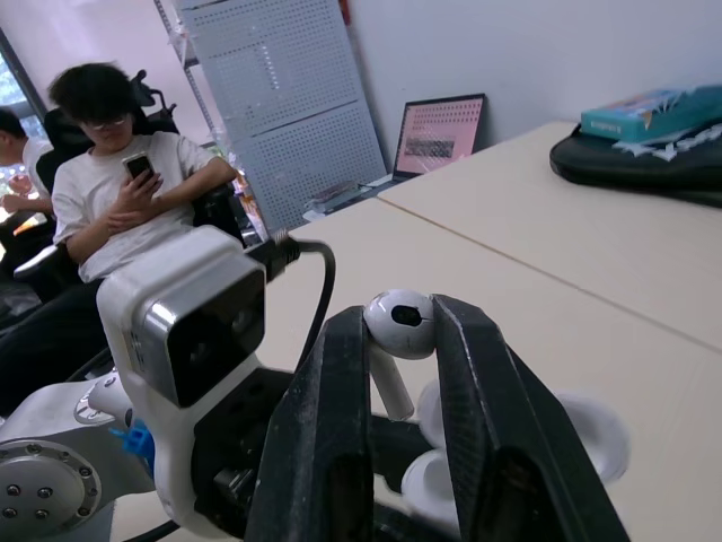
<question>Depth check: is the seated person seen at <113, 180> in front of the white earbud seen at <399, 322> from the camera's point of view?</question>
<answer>No</answer>
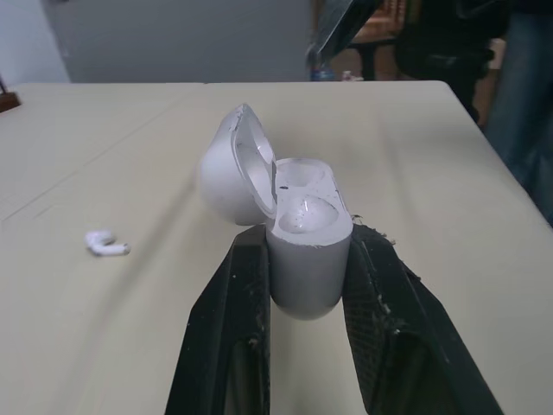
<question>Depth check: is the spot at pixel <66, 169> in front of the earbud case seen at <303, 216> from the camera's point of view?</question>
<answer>No</answer>
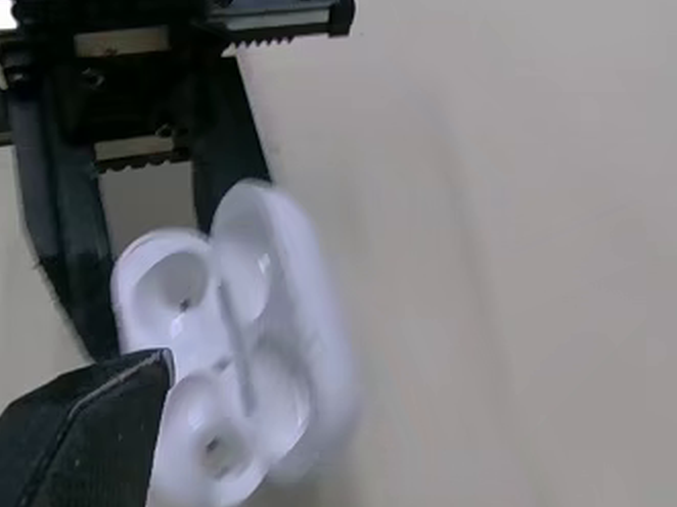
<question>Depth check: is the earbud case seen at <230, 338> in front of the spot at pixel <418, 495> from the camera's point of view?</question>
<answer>Yes</answer>
